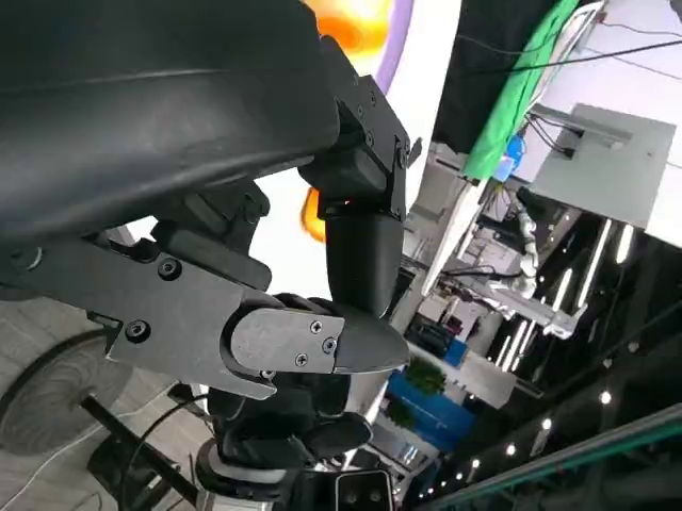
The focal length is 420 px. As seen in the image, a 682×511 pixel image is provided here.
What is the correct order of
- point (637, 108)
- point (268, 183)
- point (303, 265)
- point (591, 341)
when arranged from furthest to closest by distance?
point (591, 341), point (637, 108), point (303, 265), point (268, 183)

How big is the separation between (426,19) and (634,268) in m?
4.525

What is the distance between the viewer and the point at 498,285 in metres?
2.327

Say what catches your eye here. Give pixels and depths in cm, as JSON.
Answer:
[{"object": "green cloth", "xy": [522, 89], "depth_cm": 88.4}, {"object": "grey box", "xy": [607, 160], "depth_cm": 139.3}]

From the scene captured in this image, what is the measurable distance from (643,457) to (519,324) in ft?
7.570

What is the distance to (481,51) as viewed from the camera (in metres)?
0.847

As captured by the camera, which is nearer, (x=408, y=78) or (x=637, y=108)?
(x=408, y=78)

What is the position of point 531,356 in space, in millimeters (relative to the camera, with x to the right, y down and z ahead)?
(2136, 1155, 4841)

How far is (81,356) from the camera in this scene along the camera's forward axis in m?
1.175

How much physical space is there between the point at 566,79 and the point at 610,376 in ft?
8.479

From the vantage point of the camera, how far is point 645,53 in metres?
1.779

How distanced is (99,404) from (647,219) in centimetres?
176.1

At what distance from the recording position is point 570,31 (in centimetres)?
101.9

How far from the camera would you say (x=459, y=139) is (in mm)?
1027

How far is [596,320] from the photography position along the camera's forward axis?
14.221ft

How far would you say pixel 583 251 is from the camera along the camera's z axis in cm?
490.2

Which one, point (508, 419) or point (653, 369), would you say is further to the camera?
point (508, 419)

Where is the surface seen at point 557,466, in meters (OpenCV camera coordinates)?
(1.686, 1.686, 3.317)
